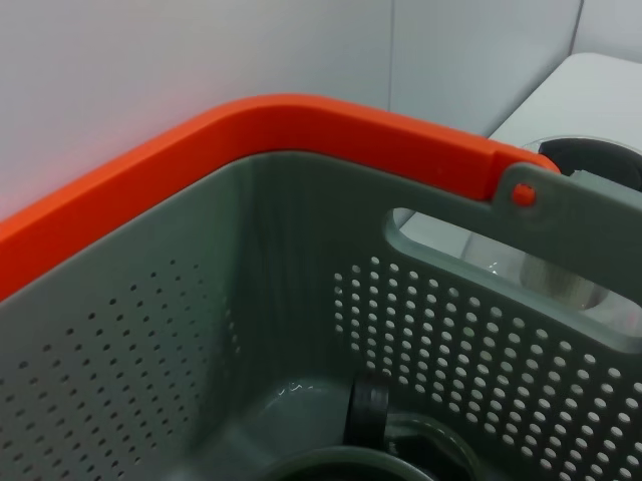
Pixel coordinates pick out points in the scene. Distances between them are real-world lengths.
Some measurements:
1. Can you measure the spot at pixel (593, 413) to the spot at pixel (205, 192)?
About 0.189 m.
2. What's the distance between the spot at pixel (336, 206) and the spot at pixel (559, 458)?
About 0.158 m.
3. Depth reading at the spot at pixel (205, 192)?
About 0.264 m.
